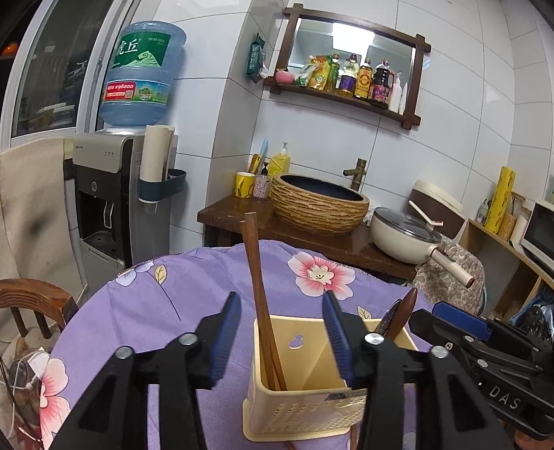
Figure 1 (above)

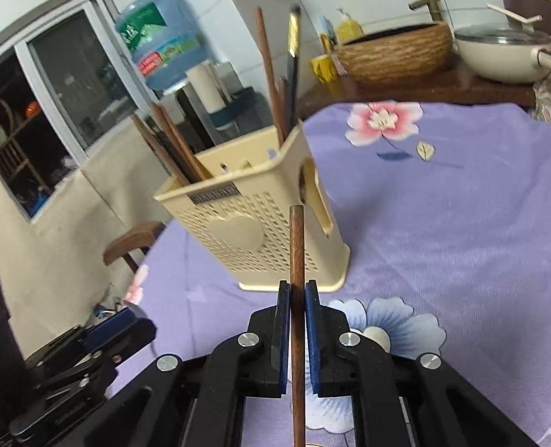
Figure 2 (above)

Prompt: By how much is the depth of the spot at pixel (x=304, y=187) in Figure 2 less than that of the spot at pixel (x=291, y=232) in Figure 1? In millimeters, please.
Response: 556 mm

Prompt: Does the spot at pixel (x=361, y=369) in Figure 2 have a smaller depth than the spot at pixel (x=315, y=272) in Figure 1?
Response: yes

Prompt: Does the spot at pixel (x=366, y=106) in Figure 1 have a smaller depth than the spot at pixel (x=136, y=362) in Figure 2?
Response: no

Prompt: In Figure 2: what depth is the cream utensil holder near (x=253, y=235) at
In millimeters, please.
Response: ~227 mm

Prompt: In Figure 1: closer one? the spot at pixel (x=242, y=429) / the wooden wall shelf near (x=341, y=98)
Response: the spot at pixel (x=242, y=429)

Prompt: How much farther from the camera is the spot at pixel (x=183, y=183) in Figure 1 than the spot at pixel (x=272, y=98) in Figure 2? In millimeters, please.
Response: 547 mm

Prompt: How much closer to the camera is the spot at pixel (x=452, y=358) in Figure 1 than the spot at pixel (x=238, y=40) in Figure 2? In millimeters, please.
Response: 715 mm

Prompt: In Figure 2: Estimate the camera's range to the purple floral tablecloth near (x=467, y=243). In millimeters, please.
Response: ~207 mm

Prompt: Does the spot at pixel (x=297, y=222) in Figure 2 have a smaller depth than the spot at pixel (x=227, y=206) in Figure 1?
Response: yes

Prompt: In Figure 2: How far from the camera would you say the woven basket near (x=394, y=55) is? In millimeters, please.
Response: ~519 mm

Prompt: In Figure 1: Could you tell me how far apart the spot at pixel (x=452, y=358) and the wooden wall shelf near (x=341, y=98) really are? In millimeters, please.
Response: ~1070 mm

